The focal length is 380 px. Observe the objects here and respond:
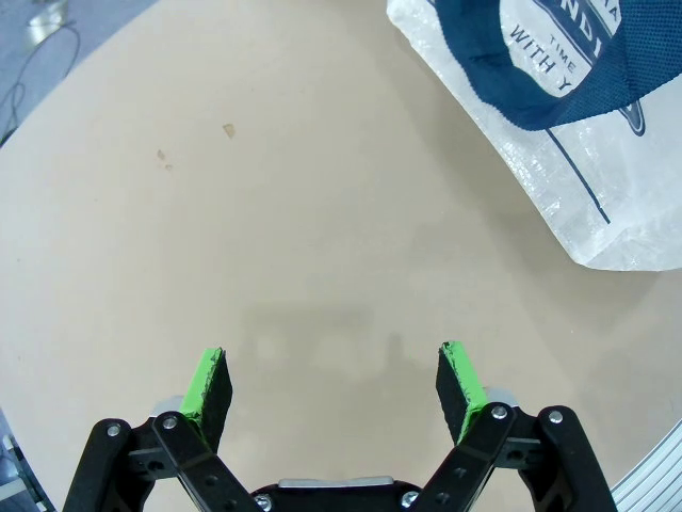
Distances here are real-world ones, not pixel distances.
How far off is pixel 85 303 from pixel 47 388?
0.310 ft

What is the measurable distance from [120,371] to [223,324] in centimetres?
9.7

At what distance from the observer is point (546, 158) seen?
24.0 centimetres

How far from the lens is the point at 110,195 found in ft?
0.882

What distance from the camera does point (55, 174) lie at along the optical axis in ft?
0.900

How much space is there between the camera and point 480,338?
246 millimetres

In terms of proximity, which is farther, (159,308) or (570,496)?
(159,308)

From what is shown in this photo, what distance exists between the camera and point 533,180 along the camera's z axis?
0.811 ft

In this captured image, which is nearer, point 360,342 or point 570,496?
point 570,496

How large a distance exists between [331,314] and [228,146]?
0.145 meters

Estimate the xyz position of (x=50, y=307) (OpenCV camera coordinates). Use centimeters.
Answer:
(-25.8, 2.9, 26.2)

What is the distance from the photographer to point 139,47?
0.282 metres

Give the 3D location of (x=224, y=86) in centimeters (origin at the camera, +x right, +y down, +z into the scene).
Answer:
(-10.0, -15.0, 27.2)

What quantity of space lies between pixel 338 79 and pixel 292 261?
0.471 ft

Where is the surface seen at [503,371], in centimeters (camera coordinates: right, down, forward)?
(10.6, 6.7, 24.2)

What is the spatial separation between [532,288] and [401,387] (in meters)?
0.113

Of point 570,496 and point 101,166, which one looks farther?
point 101,166

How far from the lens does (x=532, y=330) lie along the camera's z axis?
0.800ft

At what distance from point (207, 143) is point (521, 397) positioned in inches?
11.62

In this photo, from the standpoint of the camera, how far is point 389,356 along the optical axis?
0.813 feet

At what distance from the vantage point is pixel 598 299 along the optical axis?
0.242m
